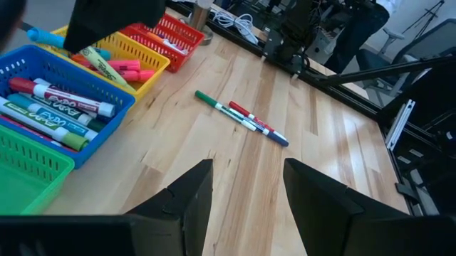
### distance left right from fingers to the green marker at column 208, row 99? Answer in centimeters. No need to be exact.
5 centimeters to the left

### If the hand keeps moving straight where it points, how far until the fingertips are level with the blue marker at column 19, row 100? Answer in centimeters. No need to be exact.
about 18 centimeters

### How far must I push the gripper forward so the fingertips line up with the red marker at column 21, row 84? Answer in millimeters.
about 187 millimeters

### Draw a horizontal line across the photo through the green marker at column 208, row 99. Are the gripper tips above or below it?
below

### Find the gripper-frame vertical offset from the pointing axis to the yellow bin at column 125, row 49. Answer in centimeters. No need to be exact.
5 centimeters up

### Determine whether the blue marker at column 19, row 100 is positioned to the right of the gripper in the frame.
no

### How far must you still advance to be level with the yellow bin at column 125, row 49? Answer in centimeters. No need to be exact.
about 32 centimeters

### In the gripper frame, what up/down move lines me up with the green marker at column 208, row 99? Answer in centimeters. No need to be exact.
4 centimeters down

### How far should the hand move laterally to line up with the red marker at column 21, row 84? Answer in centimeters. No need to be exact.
27 centimeters to the left

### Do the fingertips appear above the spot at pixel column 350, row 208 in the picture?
yes

